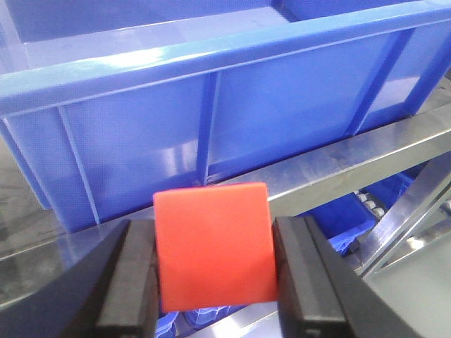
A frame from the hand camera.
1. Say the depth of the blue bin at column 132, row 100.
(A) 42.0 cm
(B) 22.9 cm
(B)
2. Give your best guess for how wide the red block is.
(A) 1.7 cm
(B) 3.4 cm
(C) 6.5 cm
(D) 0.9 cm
(B)
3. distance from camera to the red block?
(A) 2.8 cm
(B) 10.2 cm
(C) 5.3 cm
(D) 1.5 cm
(B)
